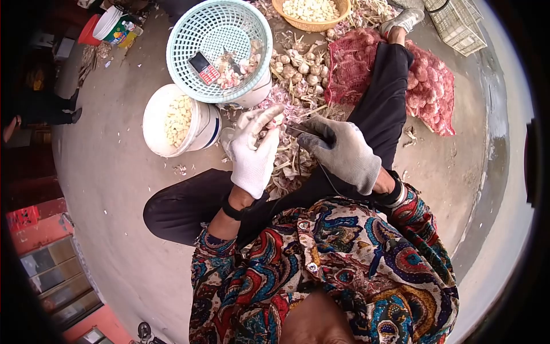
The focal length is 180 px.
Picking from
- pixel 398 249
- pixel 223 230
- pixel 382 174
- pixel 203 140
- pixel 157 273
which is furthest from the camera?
pixel 157 273

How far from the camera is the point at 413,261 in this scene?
0.143 meters

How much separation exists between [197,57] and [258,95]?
0.956 feet

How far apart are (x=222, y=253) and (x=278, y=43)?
2.771ft

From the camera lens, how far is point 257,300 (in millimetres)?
184

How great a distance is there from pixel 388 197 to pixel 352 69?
0.585 metres

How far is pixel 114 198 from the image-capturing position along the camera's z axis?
93.9cm

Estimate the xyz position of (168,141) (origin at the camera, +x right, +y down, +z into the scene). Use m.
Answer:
(-0.437, -0.095, 0.665)

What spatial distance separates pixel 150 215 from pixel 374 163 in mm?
490

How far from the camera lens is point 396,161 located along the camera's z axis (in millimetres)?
655

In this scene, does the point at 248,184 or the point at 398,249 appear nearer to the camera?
the point at 398,249

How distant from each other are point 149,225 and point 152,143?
34.6cm

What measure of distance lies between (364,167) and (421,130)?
0.740m

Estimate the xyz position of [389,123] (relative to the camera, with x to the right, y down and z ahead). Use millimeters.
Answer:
(351, -120, 422)

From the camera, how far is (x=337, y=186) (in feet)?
1.430

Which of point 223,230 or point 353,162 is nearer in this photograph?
point 353,162

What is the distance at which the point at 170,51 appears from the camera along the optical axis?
1.297 ft

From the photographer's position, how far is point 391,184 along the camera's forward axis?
0.228 meters

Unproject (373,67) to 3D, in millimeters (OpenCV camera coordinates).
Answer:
(395, -369, 512)

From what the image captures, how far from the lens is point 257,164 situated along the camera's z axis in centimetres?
26.6

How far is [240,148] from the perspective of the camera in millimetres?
261

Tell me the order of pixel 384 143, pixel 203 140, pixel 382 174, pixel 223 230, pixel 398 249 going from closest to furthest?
pixel 398 249 → pixel 382 174 → pixel 223 230 → pixel 384 143 → pixel 203 140

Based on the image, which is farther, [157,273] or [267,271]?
[157,273]
